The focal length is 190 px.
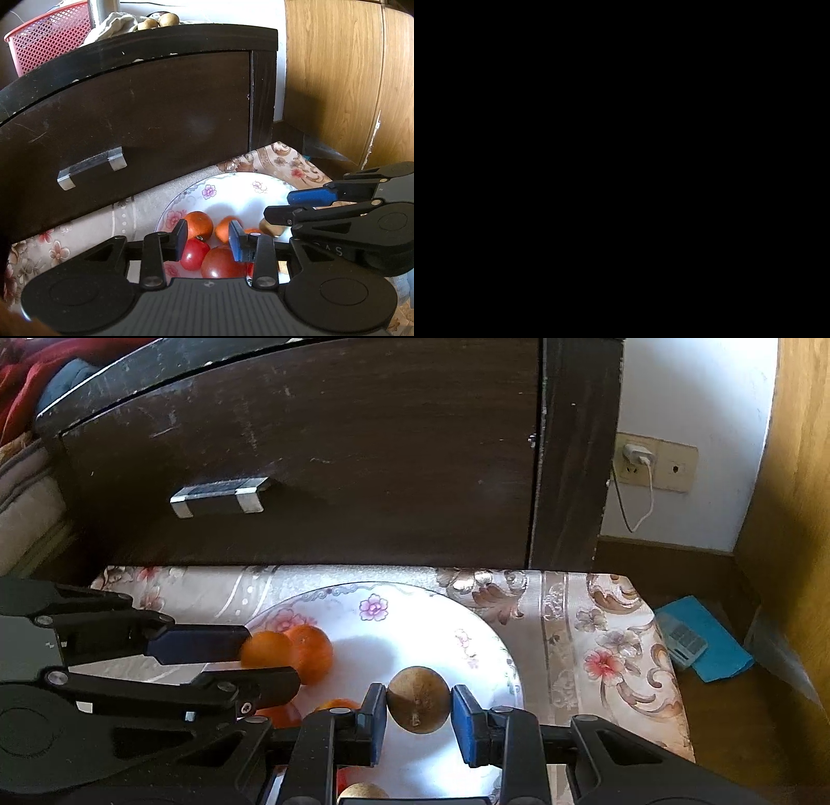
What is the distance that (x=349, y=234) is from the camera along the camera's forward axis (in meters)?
0.074

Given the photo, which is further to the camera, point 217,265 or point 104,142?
point 104,142

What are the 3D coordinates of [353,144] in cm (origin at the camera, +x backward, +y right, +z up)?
(-52.8, 51.3, 12.2)

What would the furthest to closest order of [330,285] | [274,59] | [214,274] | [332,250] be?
[274,59], [214,274], [332,250], [330,285]

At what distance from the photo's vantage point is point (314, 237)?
3.74 inches

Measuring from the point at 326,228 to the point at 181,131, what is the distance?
0.644 ft

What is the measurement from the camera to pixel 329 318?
0.118ft

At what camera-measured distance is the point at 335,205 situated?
9.07 inches

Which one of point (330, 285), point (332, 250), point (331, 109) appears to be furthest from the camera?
point (331, 109)

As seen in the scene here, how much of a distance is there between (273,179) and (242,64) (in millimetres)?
154

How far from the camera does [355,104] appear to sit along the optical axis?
46.2 centimetres

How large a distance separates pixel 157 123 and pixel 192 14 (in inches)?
20.38

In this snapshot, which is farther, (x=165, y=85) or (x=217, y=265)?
(x=165, y=85)

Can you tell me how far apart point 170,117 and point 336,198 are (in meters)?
0.198

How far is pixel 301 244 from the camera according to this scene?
8.6 cm

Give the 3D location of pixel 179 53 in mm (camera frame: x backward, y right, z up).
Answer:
(-175, -31, 136)

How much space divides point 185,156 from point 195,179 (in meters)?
0.036

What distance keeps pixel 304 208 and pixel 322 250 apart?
62 mm

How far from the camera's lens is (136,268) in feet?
0.643

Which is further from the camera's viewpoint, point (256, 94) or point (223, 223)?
point (256, 94)

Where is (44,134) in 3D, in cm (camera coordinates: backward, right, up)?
(-15.4, -18.3, 5.1)

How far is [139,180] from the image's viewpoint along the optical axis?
24.8 centimetres

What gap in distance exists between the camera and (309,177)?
10.96 inches
